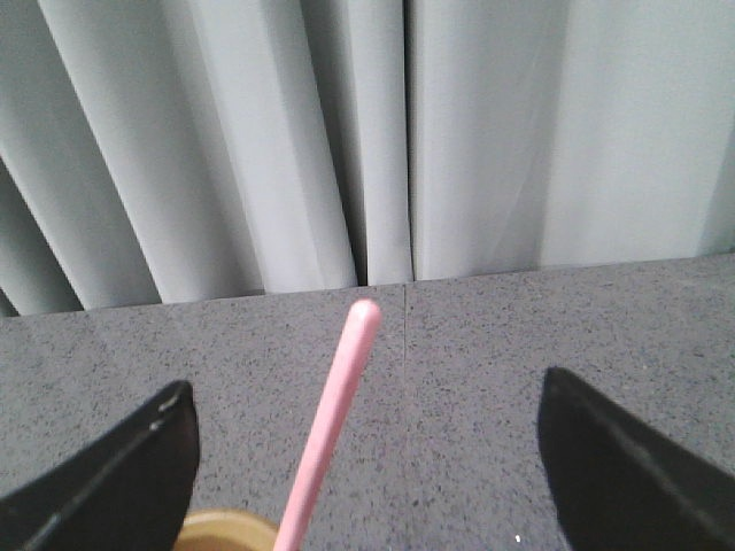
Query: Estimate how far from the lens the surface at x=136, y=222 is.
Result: The camera is 48.5 centimetres from the surface at x=136, y=222.
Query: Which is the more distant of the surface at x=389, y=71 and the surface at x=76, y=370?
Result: It's the surface at x=76, y=370.
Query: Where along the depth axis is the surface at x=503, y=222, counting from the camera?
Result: I'd say 49.7 centimetres.
